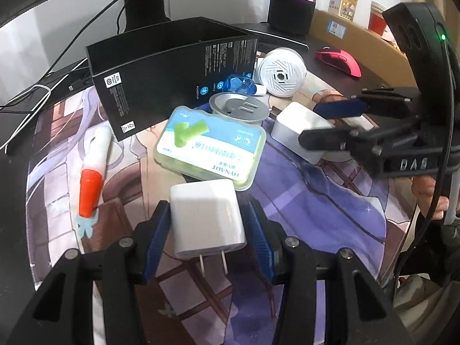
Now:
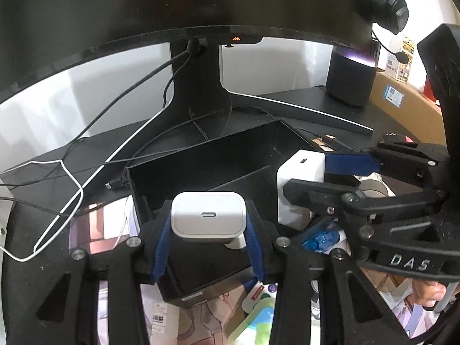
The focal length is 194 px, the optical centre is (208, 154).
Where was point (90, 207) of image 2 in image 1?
[55, 104]
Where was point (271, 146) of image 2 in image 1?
[198, 38]
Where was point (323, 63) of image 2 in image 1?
hidden
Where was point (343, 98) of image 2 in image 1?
[284, 28]
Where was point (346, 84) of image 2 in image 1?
[286, 16]
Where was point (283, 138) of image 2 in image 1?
[206, 29]
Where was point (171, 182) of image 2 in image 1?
[117, 59]
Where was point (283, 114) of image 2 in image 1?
hidden
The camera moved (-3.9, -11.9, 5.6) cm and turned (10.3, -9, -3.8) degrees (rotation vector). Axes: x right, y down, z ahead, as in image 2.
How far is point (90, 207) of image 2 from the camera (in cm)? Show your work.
Same point in image 1: (55, 104)
Lens distortion: too large to triangulate
Estimated depth ≈ 21.3 cm
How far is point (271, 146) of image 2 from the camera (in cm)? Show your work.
Same point in image 1: (198, 38)
Lens distortion: too large to triangulate
Estimated depth ≈ 23.2 cm
